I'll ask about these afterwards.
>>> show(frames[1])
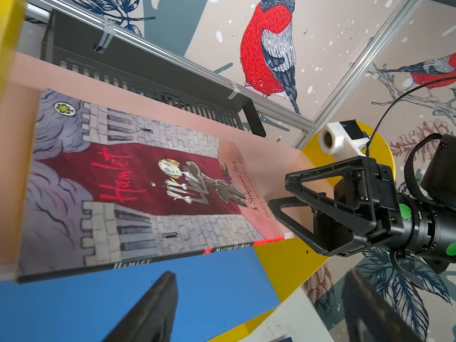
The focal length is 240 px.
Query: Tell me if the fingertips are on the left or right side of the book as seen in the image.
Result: right
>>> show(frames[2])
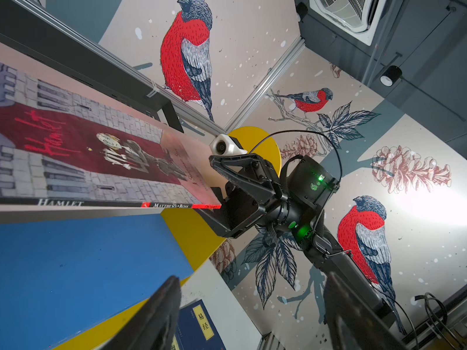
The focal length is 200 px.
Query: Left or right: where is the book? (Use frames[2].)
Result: left
